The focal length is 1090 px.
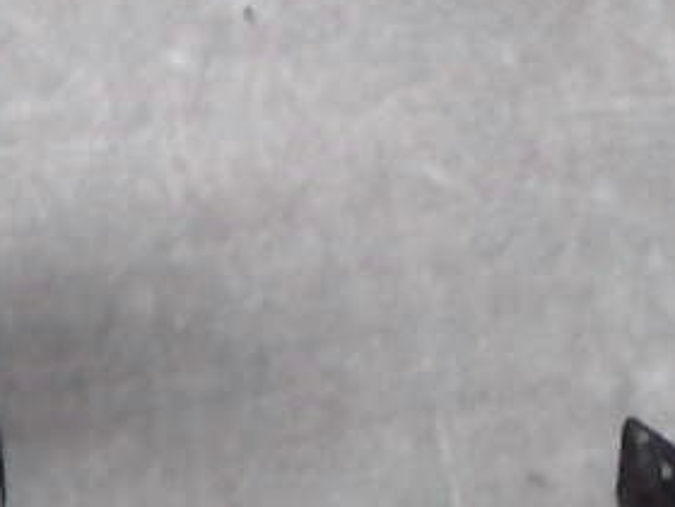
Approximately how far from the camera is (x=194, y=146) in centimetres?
24.0

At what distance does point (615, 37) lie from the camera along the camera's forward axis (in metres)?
0.283

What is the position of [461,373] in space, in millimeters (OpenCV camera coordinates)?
(28, 27, 247)

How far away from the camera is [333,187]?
0.814 feet

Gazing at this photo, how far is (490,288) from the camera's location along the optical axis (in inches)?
10.01

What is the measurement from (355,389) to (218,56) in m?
0.081

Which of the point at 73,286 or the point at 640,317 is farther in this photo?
the point at 640,317

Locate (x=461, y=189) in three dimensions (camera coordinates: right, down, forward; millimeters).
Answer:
(29, -15, 258)

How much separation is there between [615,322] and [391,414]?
0.062 metres

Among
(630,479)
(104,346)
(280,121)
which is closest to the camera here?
(630,479)

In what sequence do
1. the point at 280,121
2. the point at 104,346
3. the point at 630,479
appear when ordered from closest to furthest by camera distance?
the point at 630,479
the point at 104,346
the point at 280,121

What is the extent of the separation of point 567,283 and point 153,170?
3.98 inches

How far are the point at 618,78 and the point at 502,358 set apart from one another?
82 mm

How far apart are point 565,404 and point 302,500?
0.217 ft

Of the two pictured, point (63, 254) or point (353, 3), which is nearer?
point (63, 254)

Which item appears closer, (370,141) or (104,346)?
(104,346)

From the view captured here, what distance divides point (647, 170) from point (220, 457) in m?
0.130

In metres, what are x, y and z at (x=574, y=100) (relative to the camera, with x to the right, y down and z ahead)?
(0.060, -0.039, 0.275)

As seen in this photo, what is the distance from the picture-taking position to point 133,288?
8.96 inches

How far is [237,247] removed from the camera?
0.237 meters

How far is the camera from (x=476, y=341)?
250 mm

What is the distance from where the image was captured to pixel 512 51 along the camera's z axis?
0.893ft

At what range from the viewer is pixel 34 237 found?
0.224m
